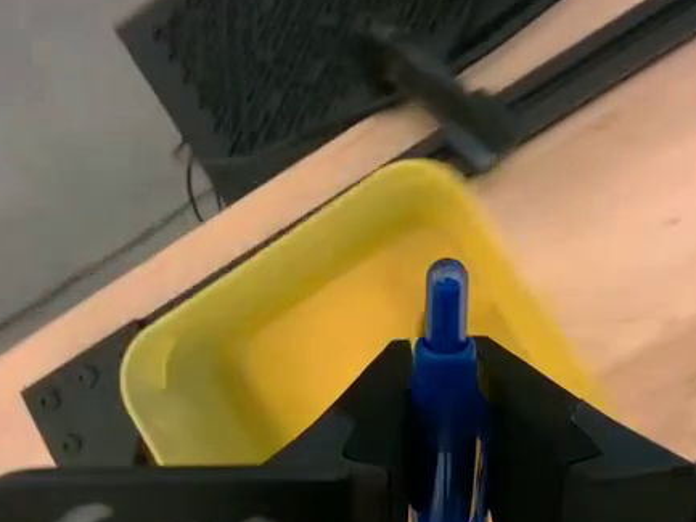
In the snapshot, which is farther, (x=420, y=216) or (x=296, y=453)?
(x=420, y=216)

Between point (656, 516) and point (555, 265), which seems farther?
point (555, 265)

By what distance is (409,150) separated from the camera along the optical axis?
7.99 inches

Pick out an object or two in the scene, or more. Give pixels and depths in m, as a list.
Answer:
- blue pen (446, 399): 0.079 m

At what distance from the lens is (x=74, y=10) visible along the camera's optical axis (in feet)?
3.754

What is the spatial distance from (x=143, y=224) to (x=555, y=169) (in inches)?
39.47

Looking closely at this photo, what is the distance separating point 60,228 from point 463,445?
47.40 inches

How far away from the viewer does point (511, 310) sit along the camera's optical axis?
19.9 centimetres

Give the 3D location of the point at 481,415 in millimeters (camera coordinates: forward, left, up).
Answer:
(84, -22, -26)

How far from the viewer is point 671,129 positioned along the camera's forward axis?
197 millimetres

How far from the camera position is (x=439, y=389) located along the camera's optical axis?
79 mm

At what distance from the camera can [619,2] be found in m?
0.190

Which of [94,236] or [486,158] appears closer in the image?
[486,158]

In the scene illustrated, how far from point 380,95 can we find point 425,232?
5.9 centimetres

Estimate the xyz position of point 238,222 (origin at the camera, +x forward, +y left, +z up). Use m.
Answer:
(0.229, 0.046, 0.016)

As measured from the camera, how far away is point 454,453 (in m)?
0.081

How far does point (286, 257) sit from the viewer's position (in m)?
0.174
